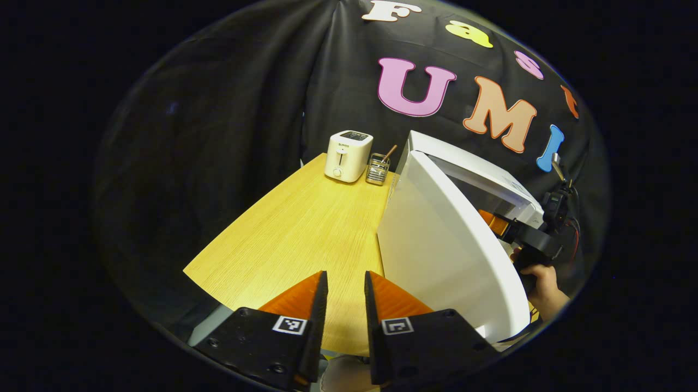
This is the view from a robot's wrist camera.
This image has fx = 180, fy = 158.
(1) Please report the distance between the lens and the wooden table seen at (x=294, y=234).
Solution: 14.6 inches
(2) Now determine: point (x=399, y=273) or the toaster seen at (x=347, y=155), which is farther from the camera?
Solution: The toaster seen at (x=347, y=155)
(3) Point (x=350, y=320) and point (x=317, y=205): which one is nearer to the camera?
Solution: Point (x=350, y=320)
